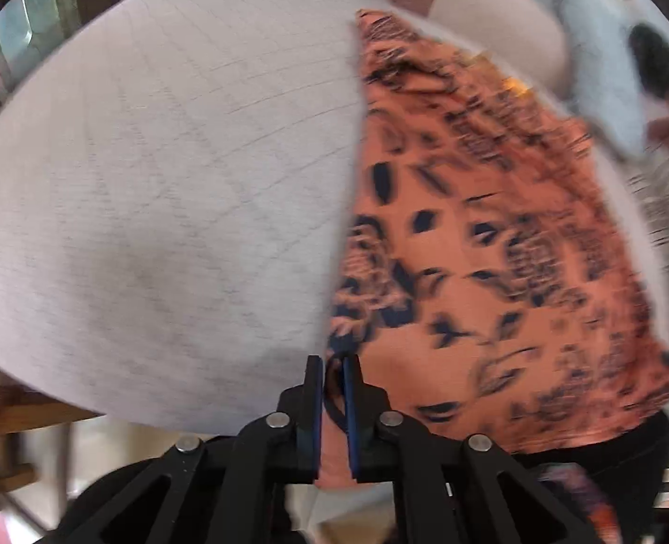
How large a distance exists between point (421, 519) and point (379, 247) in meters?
0.092

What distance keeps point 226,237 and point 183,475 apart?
8.4cm

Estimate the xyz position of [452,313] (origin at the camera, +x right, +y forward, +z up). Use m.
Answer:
(0.049, 0.112, -0.017)

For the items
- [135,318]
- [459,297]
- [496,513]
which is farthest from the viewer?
[459,297]

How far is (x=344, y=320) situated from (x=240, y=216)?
0.188 feet

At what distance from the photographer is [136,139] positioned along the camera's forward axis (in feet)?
0.317

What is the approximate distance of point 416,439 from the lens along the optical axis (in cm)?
5.9

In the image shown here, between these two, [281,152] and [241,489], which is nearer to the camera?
[241,489]

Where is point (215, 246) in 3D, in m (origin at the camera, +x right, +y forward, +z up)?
(-0.045, 0.105, 0.010)

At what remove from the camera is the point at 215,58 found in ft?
0.380

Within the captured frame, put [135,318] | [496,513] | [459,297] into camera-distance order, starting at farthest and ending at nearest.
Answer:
[459,297] → [135,318] → [496,513]

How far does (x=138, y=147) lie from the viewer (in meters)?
0.097

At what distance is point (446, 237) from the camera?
0.120 metres

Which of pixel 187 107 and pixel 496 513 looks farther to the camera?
pixel 187 107

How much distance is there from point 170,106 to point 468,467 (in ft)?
0.564

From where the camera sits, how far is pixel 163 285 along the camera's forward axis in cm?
9.6

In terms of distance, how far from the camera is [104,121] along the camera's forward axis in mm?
91

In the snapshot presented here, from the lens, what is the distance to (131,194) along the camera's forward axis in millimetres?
94

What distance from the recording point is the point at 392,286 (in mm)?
109

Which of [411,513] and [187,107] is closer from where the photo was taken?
[411,513]

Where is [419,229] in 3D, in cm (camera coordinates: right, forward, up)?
(3.5, 11.8, 1.8)

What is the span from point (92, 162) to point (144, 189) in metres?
0.033
